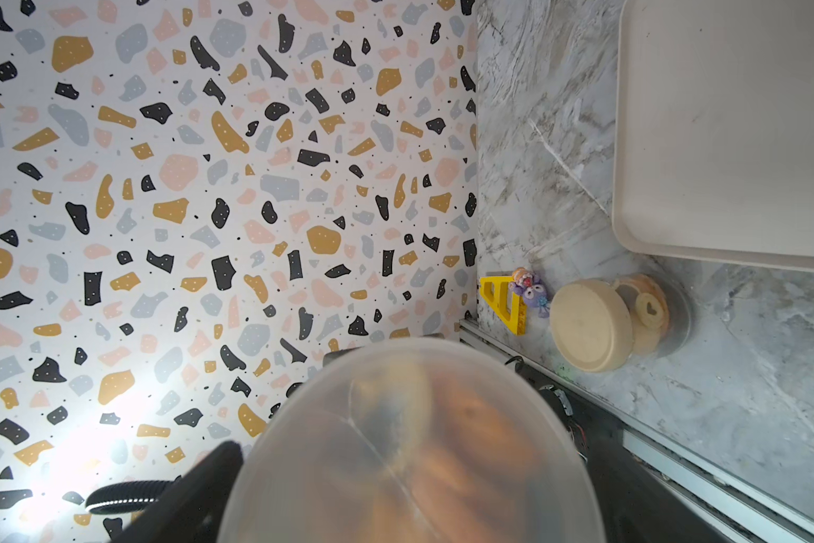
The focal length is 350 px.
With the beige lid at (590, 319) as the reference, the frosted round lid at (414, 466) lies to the left in the picture.
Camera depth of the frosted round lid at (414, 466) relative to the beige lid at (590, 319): closer.
